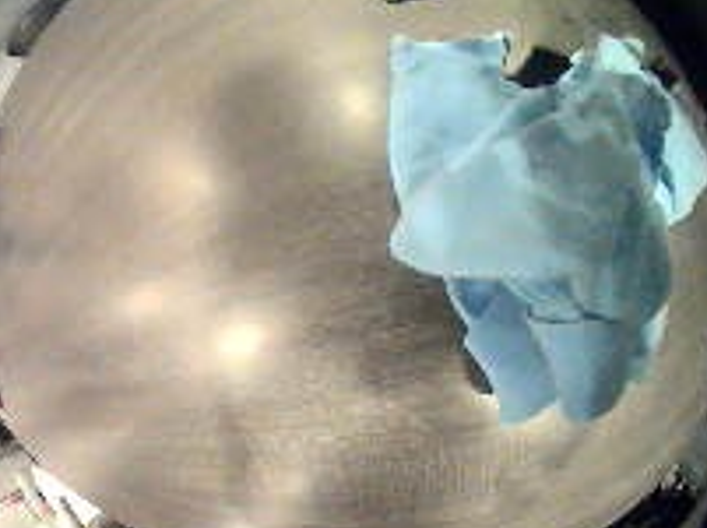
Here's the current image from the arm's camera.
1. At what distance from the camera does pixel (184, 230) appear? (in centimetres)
14.7 cm
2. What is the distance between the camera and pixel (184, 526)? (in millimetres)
140 mm
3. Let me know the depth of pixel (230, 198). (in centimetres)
14.4 cm
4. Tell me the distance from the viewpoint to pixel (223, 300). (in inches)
5.6 in
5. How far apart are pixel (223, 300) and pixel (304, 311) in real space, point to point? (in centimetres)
5.1 cm
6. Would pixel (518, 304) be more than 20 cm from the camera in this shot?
no
